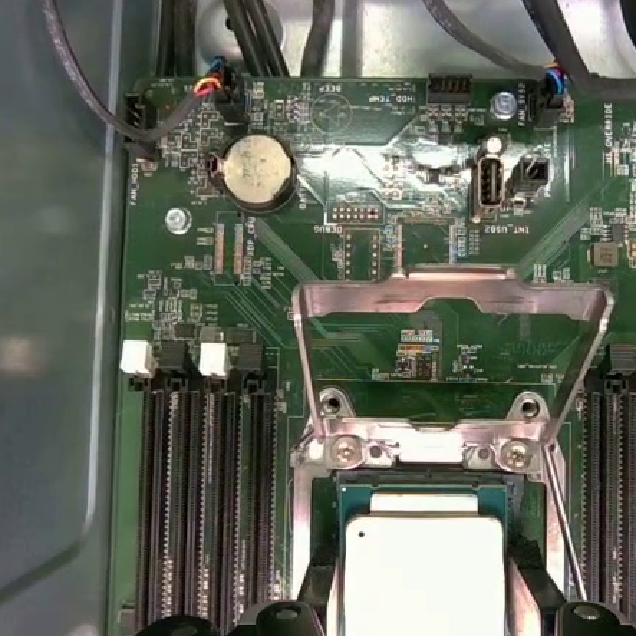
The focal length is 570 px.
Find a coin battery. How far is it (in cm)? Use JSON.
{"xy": [253, 168], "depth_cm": 16.1}
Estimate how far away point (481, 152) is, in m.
0.158
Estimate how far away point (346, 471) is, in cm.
15.5
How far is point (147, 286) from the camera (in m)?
0.166
